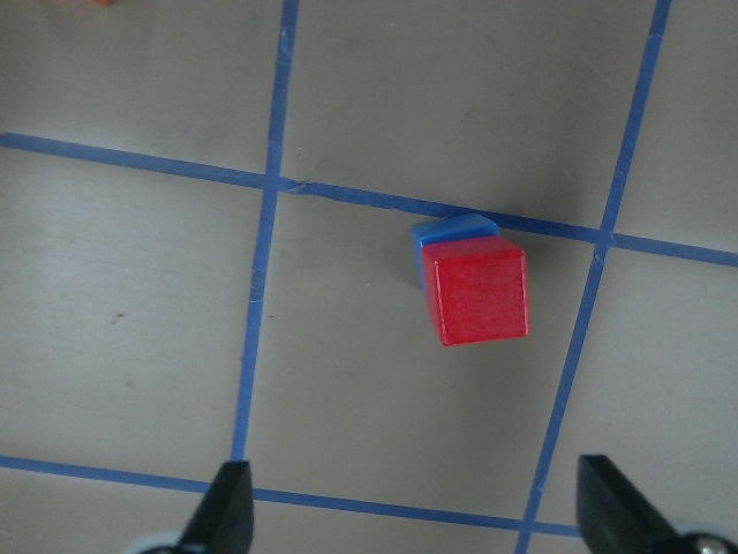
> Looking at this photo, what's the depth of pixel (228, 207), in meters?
0.367 meters.
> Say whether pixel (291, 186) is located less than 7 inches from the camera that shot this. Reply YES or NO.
NO.
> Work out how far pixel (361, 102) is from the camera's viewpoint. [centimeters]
35.5 centimeters.
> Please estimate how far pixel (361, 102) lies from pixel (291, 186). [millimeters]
74 millimeters.
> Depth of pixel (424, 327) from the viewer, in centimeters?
39.3 centimeters.
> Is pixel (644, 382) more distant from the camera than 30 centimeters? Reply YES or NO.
YES.
